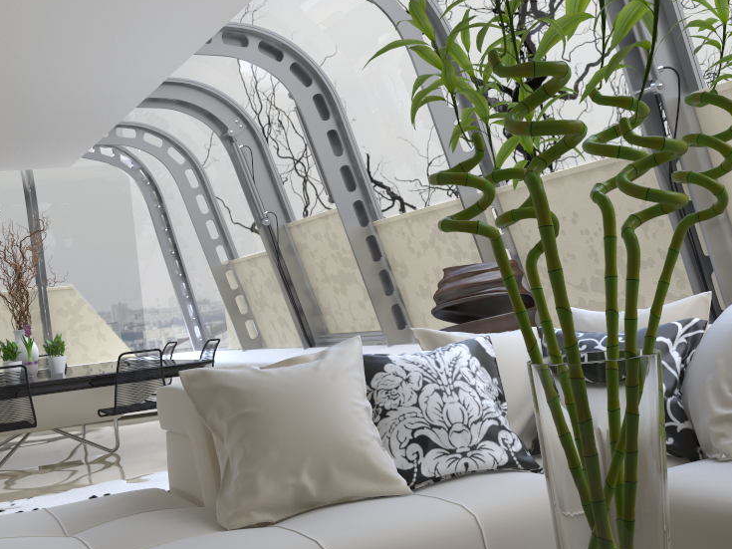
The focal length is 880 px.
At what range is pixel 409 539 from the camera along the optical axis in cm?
228

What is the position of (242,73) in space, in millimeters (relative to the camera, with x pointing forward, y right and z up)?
(7554, -1051, 1708)

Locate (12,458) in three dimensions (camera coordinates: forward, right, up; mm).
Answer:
(8162, -3316, -1727)

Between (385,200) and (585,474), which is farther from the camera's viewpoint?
(385,200)

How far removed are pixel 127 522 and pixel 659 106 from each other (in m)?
3.15

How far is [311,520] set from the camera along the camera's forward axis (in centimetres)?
243

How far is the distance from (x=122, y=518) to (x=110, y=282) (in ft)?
28.7

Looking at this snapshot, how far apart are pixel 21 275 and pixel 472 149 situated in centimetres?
455

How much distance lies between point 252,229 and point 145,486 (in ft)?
12.5

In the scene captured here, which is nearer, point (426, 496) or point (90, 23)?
point (426, 496)

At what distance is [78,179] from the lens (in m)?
10.6

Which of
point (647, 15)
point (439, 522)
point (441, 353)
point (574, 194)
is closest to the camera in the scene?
point (647, 15)

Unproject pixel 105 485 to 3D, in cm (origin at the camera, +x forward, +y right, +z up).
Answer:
(609, -183, -148)

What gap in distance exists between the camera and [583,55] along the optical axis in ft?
16.0

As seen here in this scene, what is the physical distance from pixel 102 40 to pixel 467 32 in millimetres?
4496

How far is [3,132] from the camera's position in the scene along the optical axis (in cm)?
763

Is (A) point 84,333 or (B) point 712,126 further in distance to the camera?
(A) point 84,333

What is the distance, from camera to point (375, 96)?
21.6 feet

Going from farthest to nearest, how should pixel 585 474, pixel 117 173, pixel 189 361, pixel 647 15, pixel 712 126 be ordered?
pixel 117 173, pixel 189 361, pixel 712 126, pixel 647 15, pixel 585 474

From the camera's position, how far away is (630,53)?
434cm

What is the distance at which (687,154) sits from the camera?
436cm

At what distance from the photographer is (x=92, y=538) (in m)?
2.52

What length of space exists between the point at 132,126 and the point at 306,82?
3.04 metres
